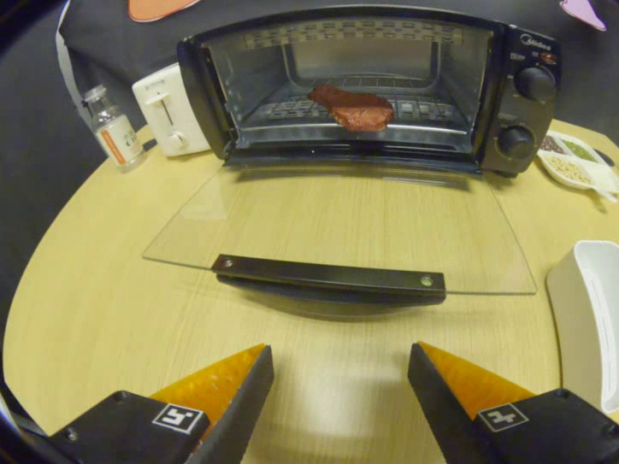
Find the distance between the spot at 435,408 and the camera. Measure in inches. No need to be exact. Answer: Looks like 3 in.
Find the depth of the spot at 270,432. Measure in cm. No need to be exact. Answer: The depth is 12 cm.
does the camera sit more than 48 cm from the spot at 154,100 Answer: No
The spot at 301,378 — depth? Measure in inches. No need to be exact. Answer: It's 6 in away.
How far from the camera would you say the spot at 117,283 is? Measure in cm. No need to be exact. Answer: 24 cm from the camera.
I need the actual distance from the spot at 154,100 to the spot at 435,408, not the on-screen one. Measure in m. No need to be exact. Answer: Approximately 0.45 m.
